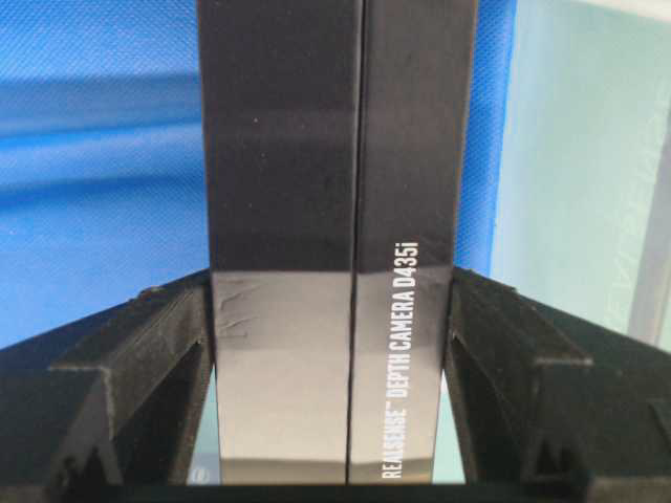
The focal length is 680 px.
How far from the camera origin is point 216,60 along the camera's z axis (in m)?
0.123

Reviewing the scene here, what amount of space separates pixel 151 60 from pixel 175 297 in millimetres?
116

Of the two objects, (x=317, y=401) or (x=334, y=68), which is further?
(x=317, y=401)

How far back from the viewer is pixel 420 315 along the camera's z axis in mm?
143

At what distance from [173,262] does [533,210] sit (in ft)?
0.406

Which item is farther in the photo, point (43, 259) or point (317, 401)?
point (43, 259)

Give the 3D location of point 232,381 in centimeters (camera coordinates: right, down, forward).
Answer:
(-2.2, 2.7, 14.9)

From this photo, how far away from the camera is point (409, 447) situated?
0.157 metres

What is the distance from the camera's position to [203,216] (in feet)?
0.776

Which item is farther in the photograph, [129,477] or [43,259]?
[43,259]

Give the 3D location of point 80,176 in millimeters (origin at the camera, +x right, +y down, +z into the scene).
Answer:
(-85, -28, 231)

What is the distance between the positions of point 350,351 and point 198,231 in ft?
0.357

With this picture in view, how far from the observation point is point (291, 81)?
12.4 centimetres

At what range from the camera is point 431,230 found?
13.5cm

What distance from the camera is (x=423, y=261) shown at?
13.8cm

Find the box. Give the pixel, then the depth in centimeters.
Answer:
(336, 210), 13.3 centimeters

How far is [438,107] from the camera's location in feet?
0.414

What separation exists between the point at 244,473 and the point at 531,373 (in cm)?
9.0
